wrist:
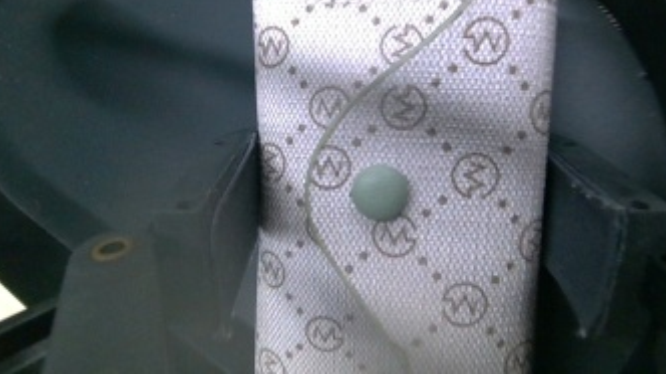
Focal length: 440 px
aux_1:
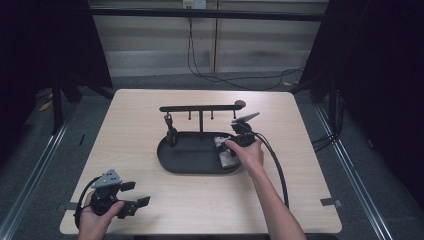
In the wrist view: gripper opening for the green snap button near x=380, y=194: 1.0 cm
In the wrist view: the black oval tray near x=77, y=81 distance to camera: 17.8 cm
